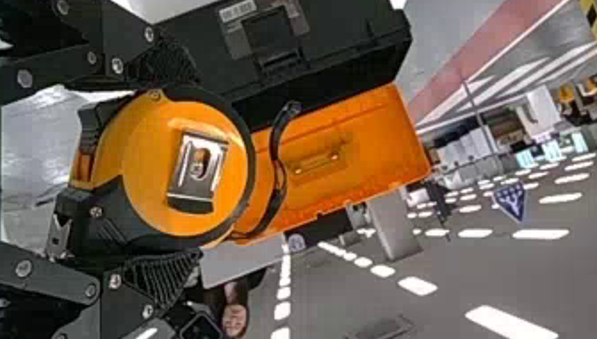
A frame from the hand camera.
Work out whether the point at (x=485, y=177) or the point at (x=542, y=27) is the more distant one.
point at (x=485, y=177)
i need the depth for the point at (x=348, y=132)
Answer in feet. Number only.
2.3
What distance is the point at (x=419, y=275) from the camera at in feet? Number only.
19.9
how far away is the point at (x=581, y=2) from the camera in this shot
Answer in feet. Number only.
7.2
